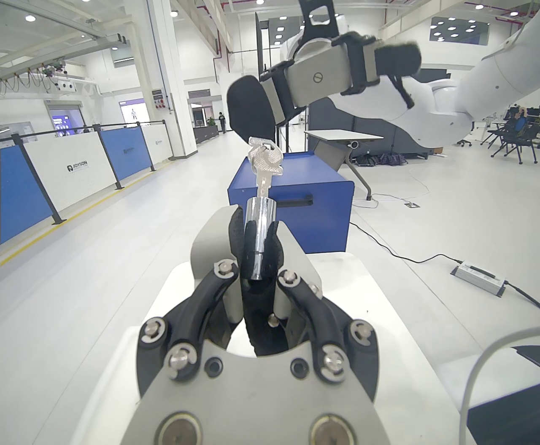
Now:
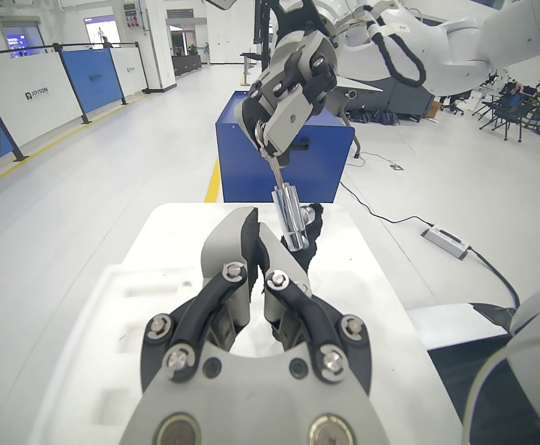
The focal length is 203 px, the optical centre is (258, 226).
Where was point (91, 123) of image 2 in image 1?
[124, 188]
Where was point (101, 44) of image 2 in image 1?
[134, 124]
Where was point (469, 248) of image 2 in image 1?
[505, 283]
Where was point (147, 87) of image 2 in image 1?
[173, 155]
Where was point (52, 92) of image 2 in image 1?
[91, 164]
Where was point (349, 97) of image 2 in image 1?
[352, 147]
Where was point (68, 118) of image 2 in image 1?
[104, 185]
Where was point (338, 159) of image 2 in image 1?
[343, 209]
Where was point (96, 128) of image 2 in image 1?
[128, 193]
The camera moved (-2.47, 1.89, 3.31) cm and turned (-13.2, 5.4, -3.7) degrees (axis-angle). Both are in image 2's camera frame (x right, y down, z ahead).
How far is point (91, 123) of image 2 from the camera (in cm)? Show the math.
In image 1: (124, 188)
Lens distortion: too large to triangulate
Depth: about 333.2 cm
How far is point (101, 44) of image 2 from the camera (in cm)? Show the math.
In image 1: (134, 124)
Lens distortion: too large to triangulate
Depth: about 343.0 cm
